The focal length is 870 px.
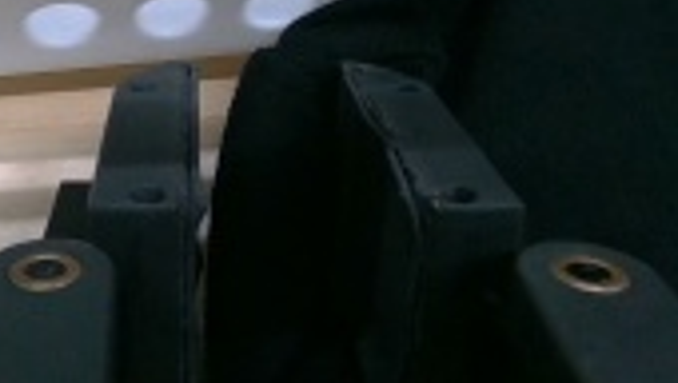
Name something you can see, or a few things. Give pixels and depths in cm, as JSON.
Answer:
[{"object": "sleeve fabric", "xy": [640, 17], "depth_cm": 14.7}]

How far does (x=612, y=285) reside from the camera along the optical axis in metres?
0.076

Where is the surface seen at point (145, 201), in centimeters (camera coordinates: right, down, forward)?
(-1.7, 0.1, 7.6)

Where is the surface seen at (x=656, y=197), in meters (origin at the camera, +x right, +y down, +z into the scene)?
(0.042, 0.000, 0.126)

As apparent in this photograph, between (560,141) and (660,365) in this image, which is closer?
(660,365)

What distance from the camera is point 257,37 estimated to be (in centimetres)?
10.6

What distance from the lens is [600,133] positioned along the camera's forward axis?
0.430 feet

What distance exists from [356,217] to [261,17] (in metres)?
0.026

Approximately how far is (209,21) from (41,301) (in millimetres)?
49

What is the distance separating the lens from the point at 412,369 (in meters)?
0.083

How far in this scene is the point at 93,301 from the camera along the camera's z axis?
66 millimetres

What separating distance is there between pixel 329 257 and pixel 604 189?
0.043m

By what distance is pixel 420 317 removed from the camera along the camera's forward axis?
81 mm

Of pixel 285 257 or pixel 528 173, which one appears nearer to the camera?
pixel 285 257

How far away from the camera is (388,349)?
87 millimetres

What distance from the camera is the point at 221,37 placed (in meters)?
0.102

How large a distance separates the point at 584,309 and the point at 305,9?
0.047 metres

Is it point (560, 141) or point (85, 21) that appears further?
point (560, 141)
